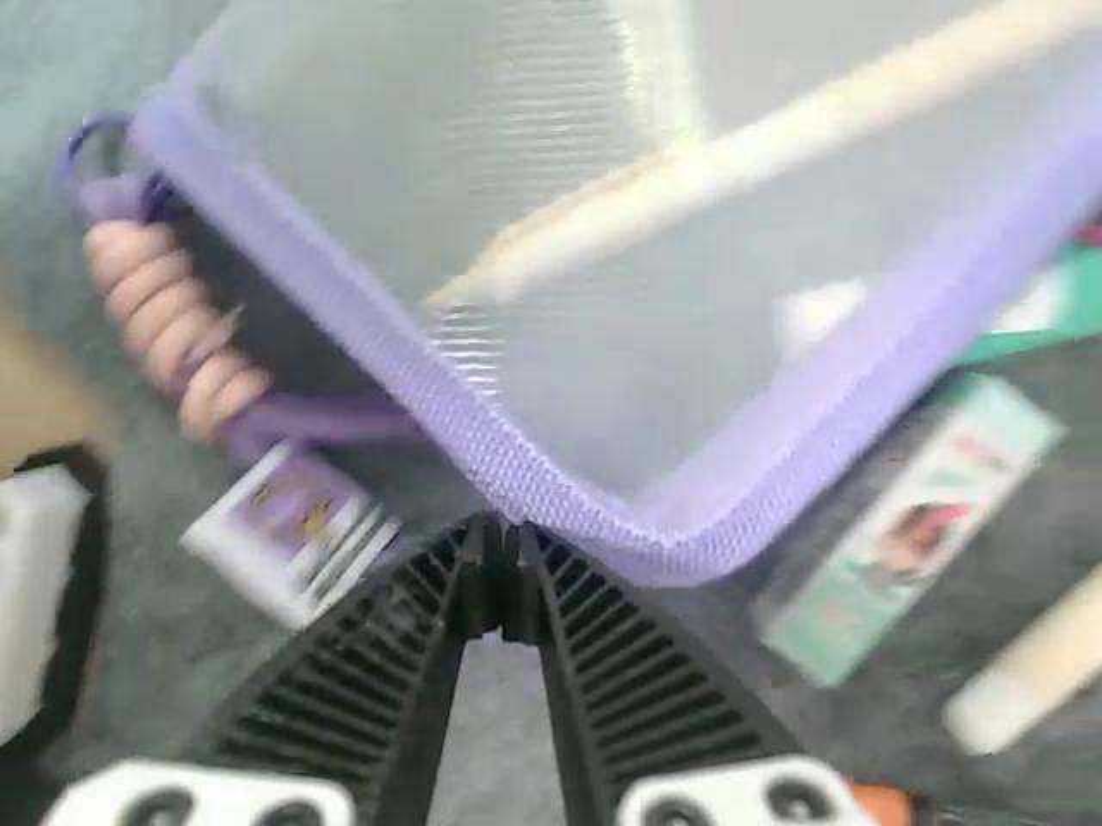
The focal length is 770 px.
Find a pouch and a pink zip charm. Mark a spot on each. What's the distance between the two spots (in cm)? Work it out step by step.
Pouch: at (586, 207), depth ≈ 15.3 cm
Pink zip charm: at (164, 329), depth ≈ 15.7 cm
Difference in the image plane ≈ 8.8 cm
Depth difference = 15.7 - 15.3 = 0.4 cm
Straight-line distance = √(difference in the image plane² + depth difference²) = √(8.8² + 0.4²) = 8.8 cm
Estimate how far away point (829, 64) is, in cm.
14.9
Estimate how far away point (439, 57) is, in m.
0.154
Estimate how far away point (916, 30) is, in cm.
14.7
